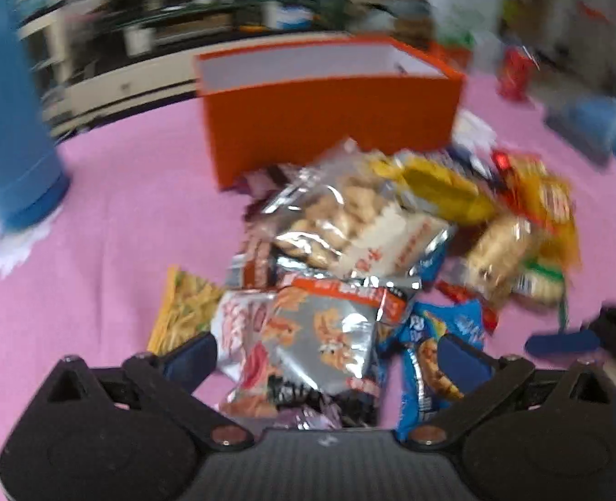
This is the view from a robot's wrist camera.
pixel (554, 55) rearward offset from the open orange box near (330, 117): 2.486 metres
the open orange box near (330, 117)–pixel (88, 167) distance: 0.327 metres
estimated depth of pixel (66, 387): 0.073 metres
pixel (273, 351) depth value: 0.168 metres
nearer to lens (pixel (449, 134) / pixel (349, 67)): pixel (449, 134)
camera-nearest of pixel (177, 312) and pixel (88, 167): pixel (177, 312)
